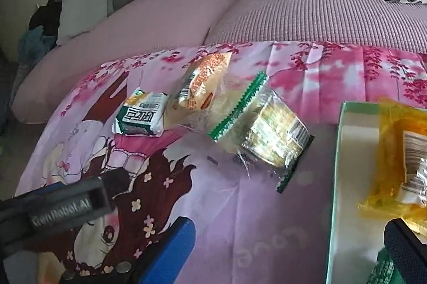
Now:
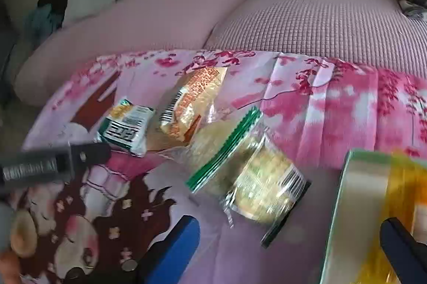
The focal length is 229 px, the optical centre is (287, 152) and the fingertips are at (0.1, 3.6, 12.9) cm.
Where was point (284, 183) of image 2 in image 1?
[291, 130]
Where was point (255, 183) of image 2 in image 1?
[268, 130]
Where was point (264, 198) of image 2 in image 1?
[276, 143]
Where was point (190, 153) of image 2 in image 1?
[209, 114]
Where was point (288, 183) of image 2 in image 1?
[295, 130]
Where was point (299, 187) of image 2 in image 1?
[305, 137]
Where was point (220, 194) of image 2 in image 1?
[238, 144]
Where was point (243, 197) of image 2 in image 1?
[259, 141]
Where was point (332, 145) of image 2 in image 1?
[328, 105]
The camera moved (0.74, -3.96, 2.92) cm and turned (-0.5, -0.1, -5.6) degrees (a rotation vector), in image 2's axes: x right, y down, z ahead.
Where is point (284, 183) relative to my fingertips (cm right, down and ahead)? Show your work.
Same point in image 1: (291, 130)
Lens distortion: small
Without the rotation = (291, 130) rotated by (0.5, 0.1, 5.6) degrees = (294, 128)
Parallax in y = 128 - 183 = -55 px
Pixels from centre = 128 - 152 = -24 px
Depth = (focal length * move down - pixels from centre * move ahead) / parallax = (229 * (-3.96) - (-24) * 2.92) / (-55) = (-906.84 - (-70.08)) / (-55) = -836.76 / (-55) = 15.2 cm
Right of the camera = (x - centre x) * depth / focal length = (284 - 287) * 15.2 / 229 = -0.2 cm
Down from the camera = (y - centre y) * depth / focal length = (183 - 152) * 15.2 / 229 = 2.1 cm
From the fingertips = (right, down, depth) - fingertips = (-0.2, 2.1, 15.2) - (0.1, 3.6, 12.9) = (-0.3, -1.5, 2.3) cm
Between the fingers? no
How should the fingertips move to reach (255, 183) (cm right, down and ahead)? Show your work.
Same point in image 1: (268, 130)
Lens distortion: small
Without the rotation = (268, 130) rotated by (0.5, 0.1, 5.6) degrees = (271, 126)
Parallax in y = 126 - 183 = -57 px
Pixels from centre = 126 - 152 = -26 px
Depth = (focal length * move down - pixels from centre * move ahead) / parallax = (229 * (-3.96) - (-26) * 2.92) / (-57) = (-906.84 - (-75.92)) / (-57) = -830.92 / (-57) = 14.6 cm
Right of the camera = (x - centre x) * depth / focal length = (255 - 287) * 14.6 / 229 = -2.0 cm
Down from the camera = (y - centre y) * depth / focal length = (183 - 152) * 14.6 / 229 = 2.0 cm
From the fingertips = (right, down, depth) - fingertips = (-2.0, 2.0, 14.6) - (0.1, 3.6, 12.9) = (-2.1, -1.6, 1.7) cm
Between the fingers? no
